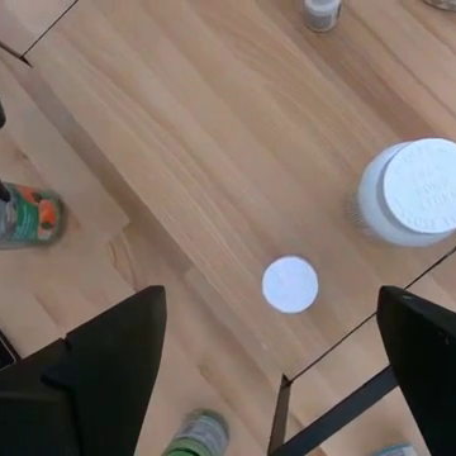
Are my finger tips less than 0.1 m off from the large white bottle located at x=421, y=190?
No
